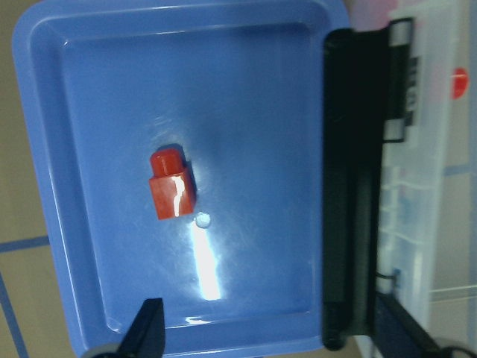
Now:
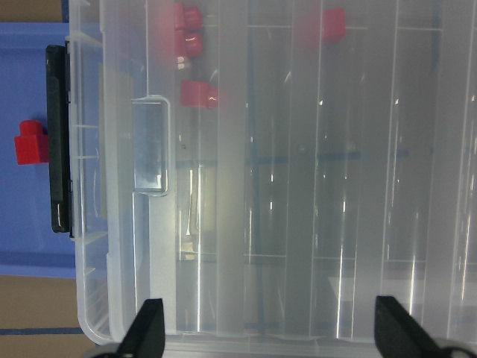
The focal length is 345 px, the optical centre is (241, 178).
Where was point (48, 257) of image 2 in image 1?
hidden
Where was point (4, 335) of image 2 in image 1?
out of view
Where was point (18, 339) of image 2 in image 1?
out of view
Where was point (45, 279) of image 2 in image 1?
hidden
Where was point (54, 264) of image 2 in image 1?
hidden
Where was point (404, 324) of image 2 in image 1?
on the gripper
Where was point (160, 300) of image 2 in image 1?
on the gripper
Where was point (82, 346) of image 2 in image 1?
out of view
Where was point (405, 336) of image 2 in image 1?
on the gripper
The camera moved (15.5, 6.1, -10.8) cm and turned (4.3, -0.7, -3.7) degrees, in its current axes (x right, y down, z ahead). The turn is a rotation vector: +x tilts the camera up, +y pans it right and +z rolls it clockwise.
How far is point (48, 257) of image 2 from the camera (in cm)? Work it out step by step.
Same point in image 1: hidden, so can't triangulate
Depth ~ 47.9 cm
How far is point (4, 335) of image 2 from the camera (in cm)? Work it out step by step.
Same point in image 1: out of view, so can't triangulate
Depth ~ 50.4 cm
